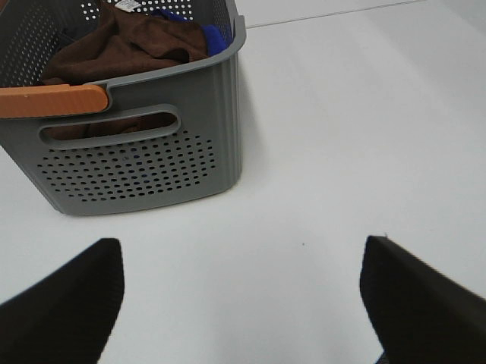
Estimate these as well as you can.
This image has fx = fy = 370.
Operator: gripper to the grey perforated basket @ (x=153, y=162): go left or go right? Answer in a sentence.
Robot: Relative to the gripper, the grey perforated basket @ (x=153, y=162) is on the left.
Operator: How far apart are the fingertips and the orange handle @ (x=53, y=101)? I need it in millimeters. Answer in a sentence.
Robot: Right now, the orange handle @ (x=53, y=101) is 237 mm from the gripper tips.
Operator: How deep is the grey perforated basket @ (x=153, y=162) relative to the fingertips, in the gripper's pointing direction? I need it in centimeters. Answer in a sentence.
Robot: In the pointing direction, the distance still to close between the jaws and the grey perforated basket @ (x=153, y=162) is 25.3 cm.
